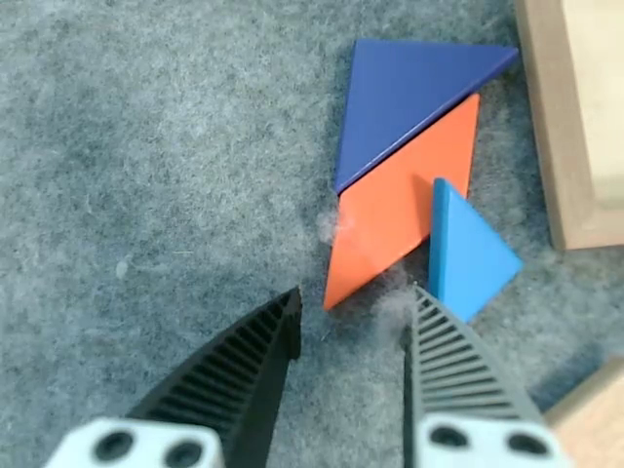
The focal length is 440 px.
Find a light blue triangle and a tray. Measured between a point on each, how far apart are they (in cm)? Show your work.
Light blue triangle: pixel (467, 257), depth ≈ 11.5 cm
Tray: pixel (570, 116), depth ≈ 11.9 cm
Gap in the image plane ≈ 4.8 cm
Depth gap = 11.9 - 11.5 = 0.4 cm
Total distance = √(gap in the image plane² + depth gap²) = √(4.8² + 0.4²) = 4.8 cm
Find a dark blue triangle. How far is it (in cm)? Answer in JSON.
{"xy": [409, 92], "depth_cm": 12.7}
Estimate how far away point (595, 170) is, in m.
0.123
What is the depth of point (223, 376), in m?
0.094
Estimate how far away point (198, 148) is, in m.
0.148
